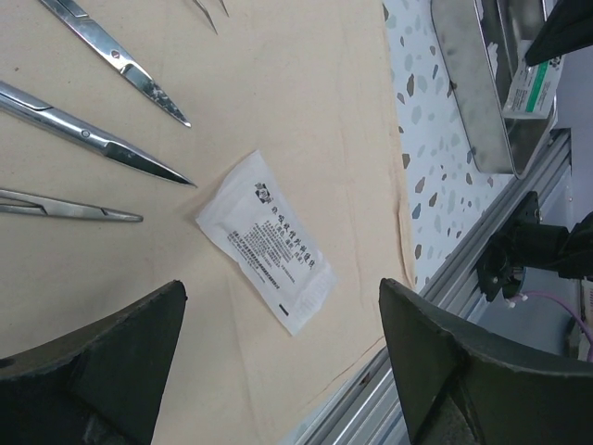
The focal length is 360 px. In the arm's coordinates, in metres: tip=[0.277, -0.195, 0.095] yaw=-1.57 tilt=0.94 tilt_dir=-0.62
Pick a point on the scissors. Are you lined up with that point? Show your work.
Scissors: at (17, 102)
Where the gripper would land, going straight down: (200, 253)
Gap right in the picture ≈ -0.080 m
Gap up in the picture ≈ 0.074 m
Picture right, in the arm's axes = (cos(yaw), sin(yaw)) = (cos(-1.57), sin(-1.57)) = (0.001, -1.000)
Picture up, in the arm's axes = (-sin(yaw), cos(yaw)) = (1.000, 0.001)
Move = gap right · picture right + gap up · picture up = -0.080 · (0.001, -1.000) + 0.074 · (1.000, 0.001) = (0.074, 0.080) m
Goal = tip + move = (0.277, -0.195) + (0.074, 0.080) = (0.351, -0.115) m
Length of the move = √(0.074² + 0.080²) = 0.109 m
Lined up (within 0.02 m)? 0.109 ≥ 0.02, so no
